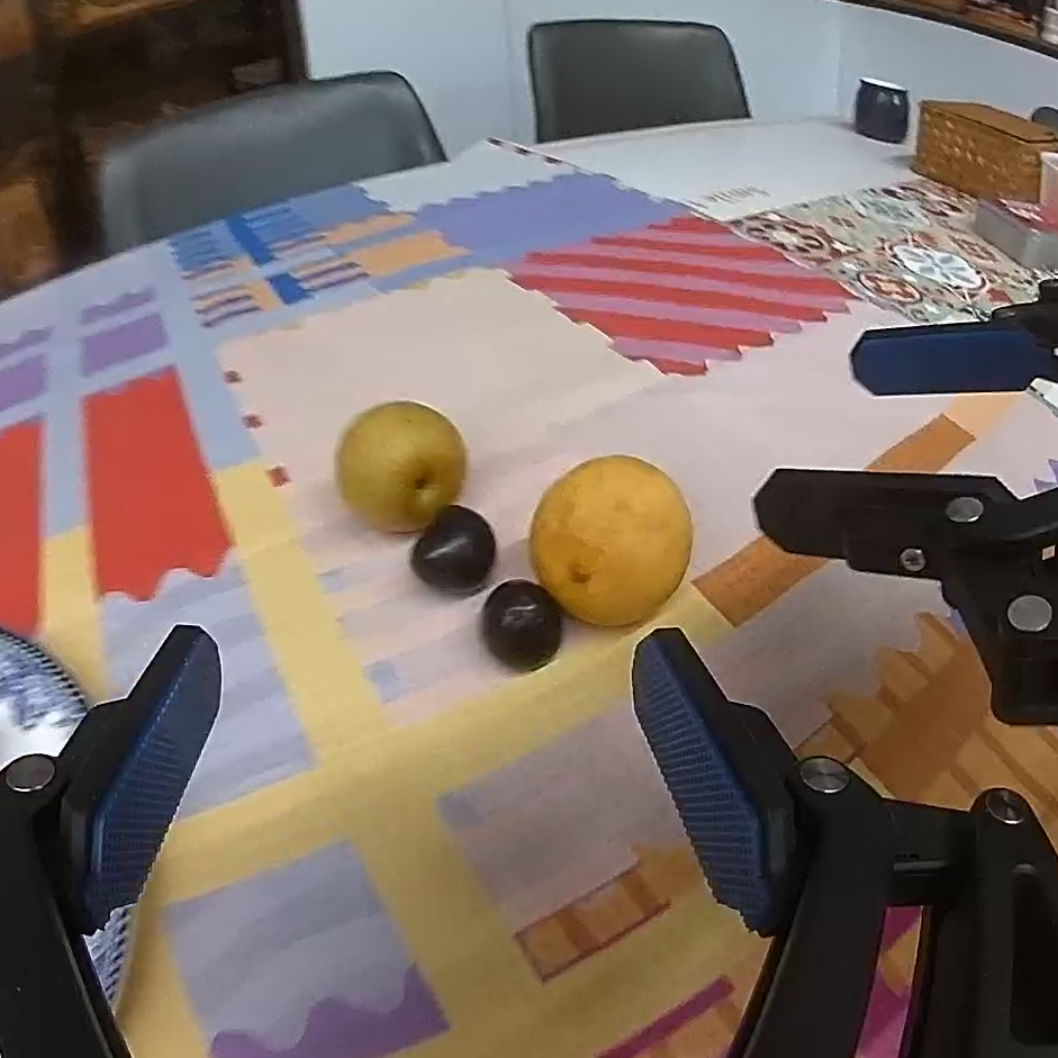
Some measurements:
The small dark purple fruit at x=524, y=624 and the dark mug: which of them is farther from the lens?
The dark mug.

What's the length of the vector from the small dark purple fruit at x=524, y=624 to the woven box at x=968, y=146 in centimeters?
78.5 cm.

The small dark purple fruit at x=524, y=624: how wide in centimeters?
2.4 cm.

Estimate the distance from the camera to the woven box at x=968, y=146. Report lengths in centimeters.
54.0 cm.

